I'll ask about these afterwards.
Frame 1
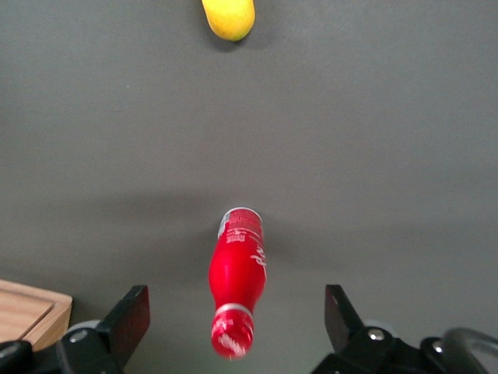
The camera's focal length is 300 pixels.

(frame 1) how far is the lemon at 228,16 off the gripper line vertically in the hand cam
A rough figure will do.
19 cm up

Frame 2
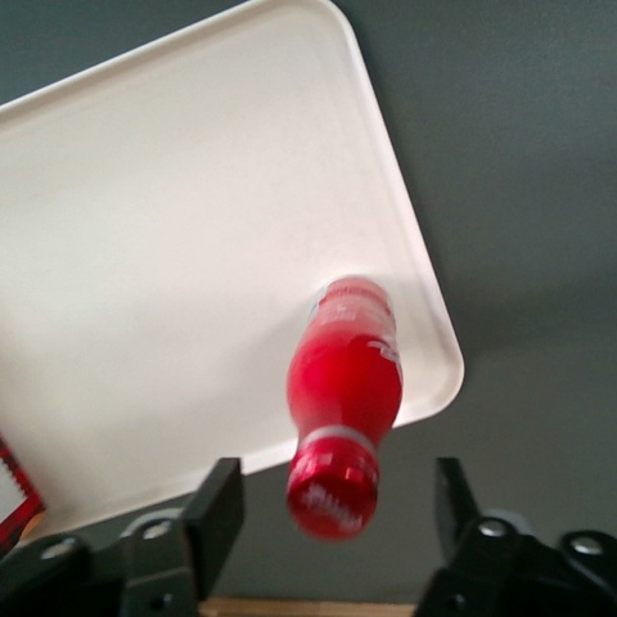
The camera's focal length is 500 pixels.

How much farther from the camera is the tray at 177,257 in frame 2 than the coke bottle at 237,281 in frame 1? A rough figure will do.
10 cm

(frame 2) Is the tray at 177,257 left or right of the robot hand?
left

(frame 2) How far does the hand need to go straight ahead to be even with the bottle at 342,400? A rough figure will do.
3 cm

